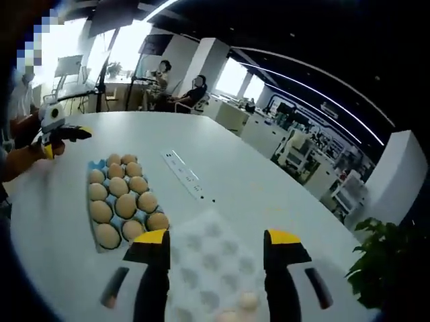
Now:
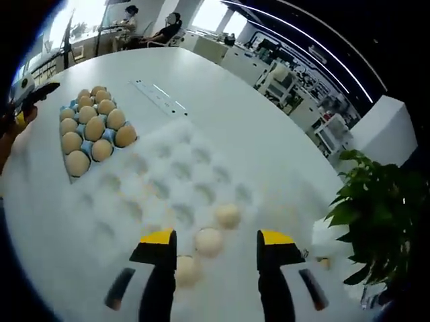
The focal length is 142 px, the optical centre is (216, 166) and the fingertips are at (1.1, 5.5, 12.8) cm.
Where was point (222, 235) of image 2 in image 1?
[241, 317]
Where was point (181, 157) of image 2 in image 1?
[210, 250]
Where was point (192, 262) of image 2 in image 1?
out of view
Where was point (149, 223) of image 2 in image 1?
[177, 305]
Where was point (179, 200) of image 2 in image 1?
[207, 289]
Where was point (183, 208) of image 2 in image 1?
[209, 295]
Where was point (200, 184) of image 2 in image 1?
[226, 275]
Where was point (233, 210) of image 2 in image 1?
[254, 296]
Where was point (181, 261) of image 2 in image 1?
out of view
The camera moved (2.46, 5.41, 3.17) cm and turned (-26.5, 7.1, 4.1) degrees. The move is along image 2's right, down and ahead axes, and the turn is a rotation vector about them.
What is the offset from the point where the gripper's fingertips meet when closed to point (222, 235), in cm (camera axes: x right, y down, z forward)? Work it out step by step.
In image 1: (241, 317)
Lens distortion: too large to triangulate
Depth: about 18.4 cm
Right of the camera: about 0.7 cm
Down from the camera: about 9.8 cm
From the fingertips = (right, down, depth) - fingertips = (0.7, 9.8, 18.4) - (1.1, 5.5, 12.8) = (-0.4, 4.3, 5.6) cm
Would closing now pinch that exact spot? no
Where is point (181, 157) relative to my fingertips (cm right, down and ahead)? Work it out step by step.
In image 1: (210, 250)
Lens distortion: too large to triangulate
Depth: about 23.6 cm
Right of the camera: about -6.1 cm
Down from the camera: about -1.6 cm
From the fingertips = (right, down, depth) - fingertips = (-6.1, -1.6, 23.6) - (1.1, 5.5, 12.8) = (-7.2, -7.1, 10.8) cm
Would closing now pinch that exact spot? no
